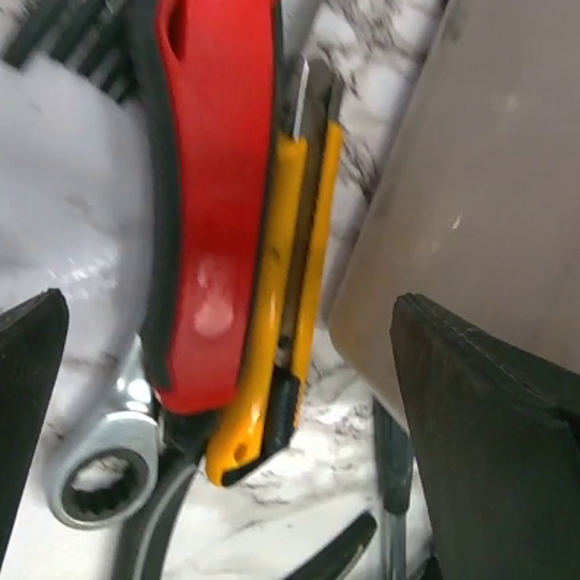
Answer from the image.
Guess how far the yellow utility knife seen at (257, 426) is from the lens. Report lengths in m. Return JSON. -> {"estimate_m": 0.194}
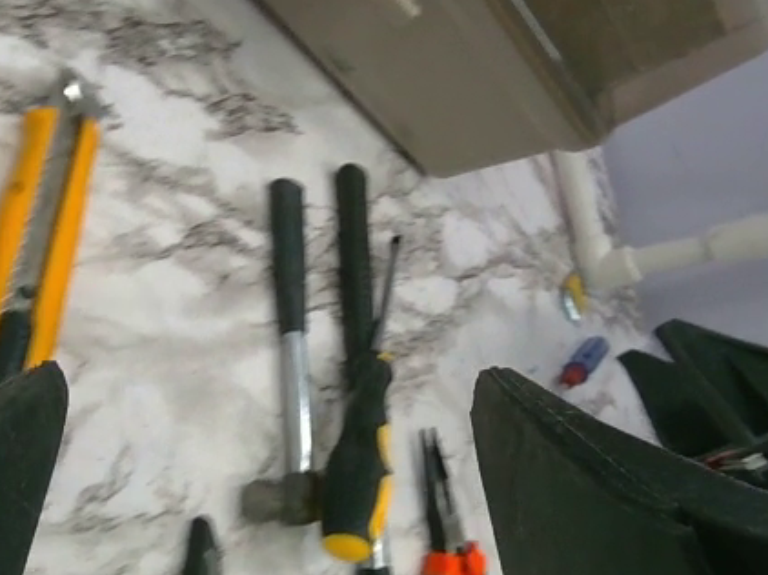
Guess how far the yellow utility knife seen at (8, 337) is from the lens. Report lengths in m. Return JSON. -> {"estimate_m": 0.221}
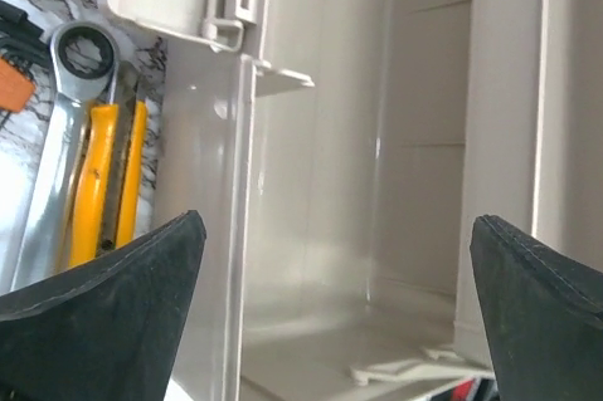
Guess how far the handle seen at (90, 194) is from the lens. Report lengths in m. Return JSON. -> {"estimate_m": 0.236}
